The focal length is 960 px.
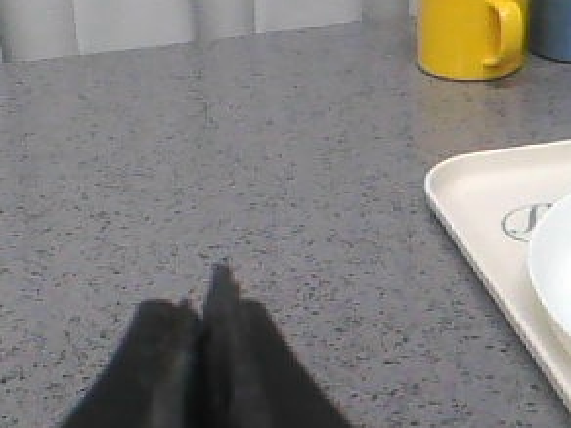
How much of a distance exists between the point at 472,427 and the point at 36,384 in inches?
6.53

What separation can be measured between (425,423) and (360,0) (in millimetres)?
457

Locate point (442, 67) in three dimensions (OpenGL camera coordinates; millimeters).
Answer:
(102, 96, -632)

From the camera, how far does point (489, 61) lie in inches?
24.26

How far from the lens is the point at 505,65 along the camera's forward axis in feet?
2.046

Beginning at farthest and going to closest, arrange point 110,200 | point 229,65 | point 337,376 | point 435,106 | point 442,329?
point 229,65, point 435,106, point 110,200, point 442,329, point 337,376

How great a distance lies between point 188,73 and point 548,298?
0.349m

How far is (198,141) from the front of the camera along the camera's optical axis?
0.568m

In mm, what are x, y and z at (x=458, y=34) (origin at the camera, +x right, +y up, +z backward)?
(109, 114, -613)

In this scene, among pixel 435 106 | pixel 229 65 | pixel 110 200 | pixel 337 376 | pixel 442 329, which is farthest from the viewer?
pixel 229 65

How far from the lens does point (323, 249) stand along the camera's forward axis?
0.458m

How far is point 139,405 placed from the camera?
9.2 centimetres

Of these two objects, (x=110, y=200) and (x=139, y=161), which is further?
(x=139, y=161)

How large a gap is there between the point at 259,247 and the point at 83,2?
0.316 m

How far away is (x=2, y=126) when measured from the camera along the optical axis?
0.601 metres

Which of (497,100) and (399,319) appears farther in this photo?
(497,100)

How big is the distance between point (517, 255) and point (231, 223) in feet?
0.447

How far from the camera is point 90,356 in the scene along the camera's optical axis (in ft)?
1.285

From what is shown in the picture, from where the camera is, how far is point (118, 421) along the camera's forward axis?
8.9cm

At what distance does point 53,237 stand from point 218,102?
0.598 feet

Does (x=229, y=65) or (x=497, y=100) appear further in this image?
(x=229, y=65)

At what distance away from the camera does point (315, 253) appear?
0.455 metres

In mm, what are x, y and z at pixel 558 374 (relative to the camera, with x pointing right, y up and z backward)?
(96, -57, -357)
